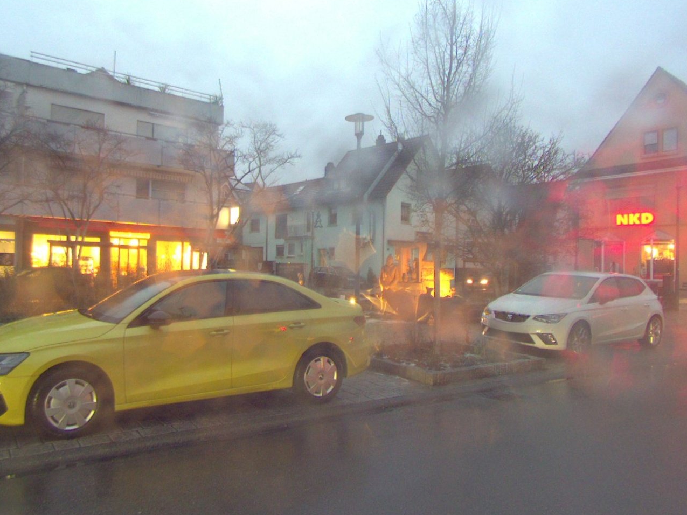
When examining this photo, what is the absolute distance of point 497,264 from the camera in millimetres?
19512

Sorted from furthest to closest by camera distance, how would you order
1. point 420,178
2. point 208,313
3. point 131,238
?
point 131,238
point 420,178
point 208,313

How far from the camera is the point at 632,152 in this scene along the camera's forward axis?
35128 millimetres

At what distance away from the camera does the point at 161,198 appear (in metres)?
25.2

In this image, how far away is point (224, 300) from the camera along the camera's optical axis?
541cm

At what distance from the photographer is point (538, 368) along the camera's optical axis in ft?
28.2

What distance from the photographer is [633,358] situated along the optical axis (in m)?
9.46

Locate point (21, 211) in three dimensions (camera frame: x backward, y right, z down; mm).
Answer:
(-21055, -13640, -1894)

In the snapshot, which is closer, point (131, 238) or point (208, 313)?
point (208, 313)

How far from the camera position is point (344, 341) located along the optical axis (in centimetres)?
614

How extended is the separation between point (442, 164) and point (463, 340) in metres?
2.88

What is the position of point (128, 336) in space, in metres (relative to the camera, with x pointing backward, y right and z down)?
(-4.68, -1.98, 0.70)

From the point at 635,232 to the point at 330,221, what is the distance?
19700 millimetres

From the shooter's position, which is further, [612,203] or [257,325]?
[612,203]

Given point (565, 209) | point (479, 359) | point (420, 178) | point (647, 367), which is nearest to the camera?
point (479, 359)

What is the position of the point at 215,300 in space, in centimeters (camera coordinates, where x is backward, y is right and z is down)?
(-530, -131, 42)

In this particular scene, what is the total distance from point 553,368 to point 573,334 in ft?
3.59

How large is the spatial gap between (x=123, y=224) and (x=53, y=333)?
2119 centimetres

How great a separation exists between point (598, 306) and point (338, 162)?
3445cm

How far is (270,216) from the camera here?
4759 cm

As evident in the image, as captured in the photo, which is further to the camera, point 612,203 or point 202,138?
point 612,203

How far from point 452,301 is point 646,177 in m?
26.2

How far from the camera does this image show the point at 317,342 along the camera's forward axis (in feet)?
19.4
